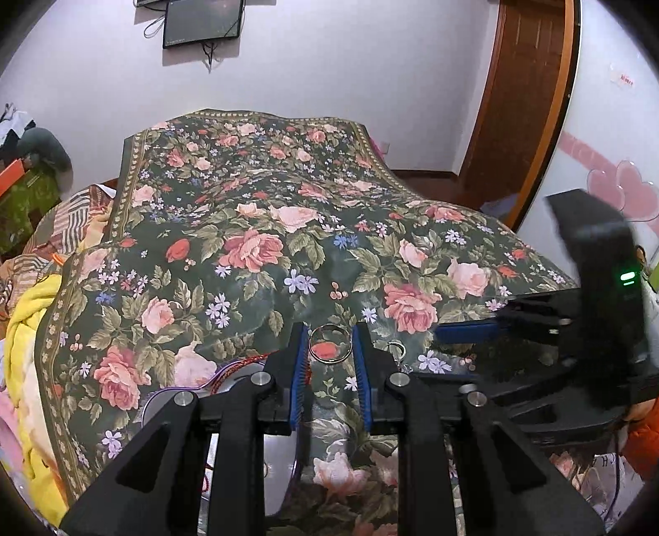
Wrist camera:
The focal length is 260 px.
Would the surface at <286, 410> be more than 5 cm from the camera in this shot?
yes
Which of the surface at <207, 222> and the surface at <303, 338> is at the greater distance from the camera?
the surface at <207, 222>
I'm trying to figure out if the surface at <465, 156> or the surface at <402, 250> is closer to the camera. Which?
the surface at <402, 250>
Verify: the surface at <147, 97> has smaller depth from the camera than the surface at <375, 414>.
no
